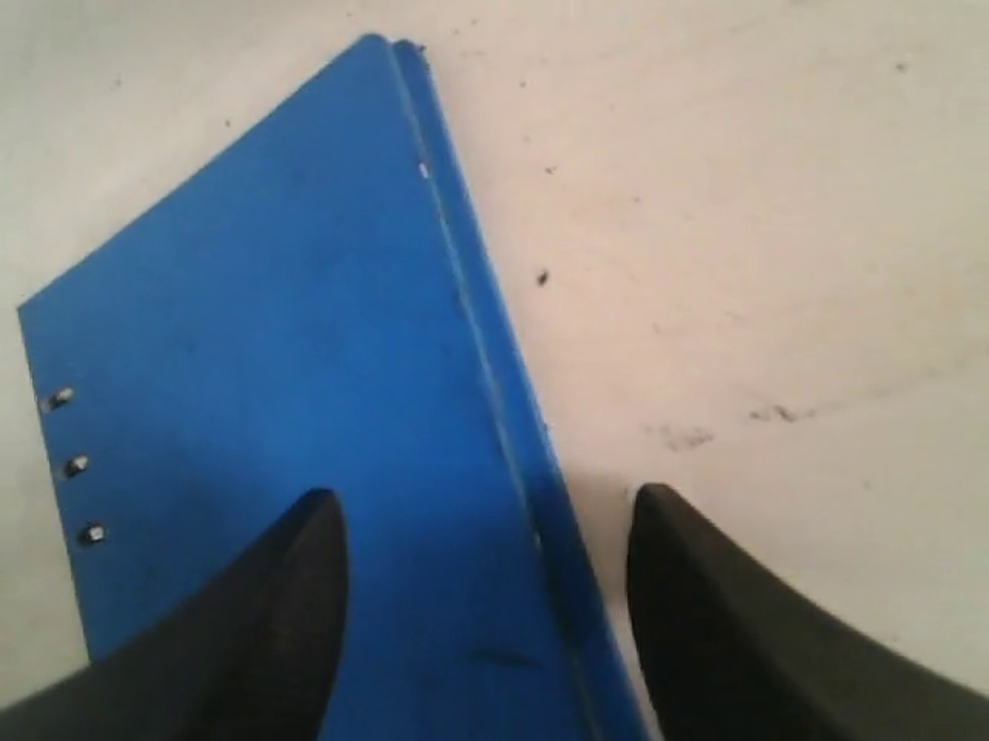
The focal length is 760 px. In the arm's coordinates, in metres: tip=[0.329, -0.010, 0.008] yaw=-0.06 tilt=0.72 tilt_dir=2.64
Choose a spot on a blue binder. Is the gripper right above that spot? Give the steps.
Blue binder: pixel (295, 402)
Going straight down, the gripper lands at: (533, 521)
Gap right in the picture ≈ -0.062 m
Gap up in the picture ≈ 0.013 m
Picture right, in the arm's axes = (cos(yaw), sin(yaw)) = (cos(-0.06), sin(-0.06)) = (0.998, -0.060)
Picture up, in the arm's axes = (-sin(yaw), cos(yaw)) = (0.060, 0.998)
Move = gap right · picture right + gap up · picture up = -0.062 · (0.998, -0.060) + 0.013 · (0.060, 0.998) = (-0.061, 0.017) m
New position = tip + move = (0.329, -0.010) + (-0.061, 0.017) = (0.268, 0.007) m
Length of the move = √((-0.061)² + 0.017²) = 0.063 m
Lined up (within 0.02 m)? 0.063 ≥ 0.02, so no
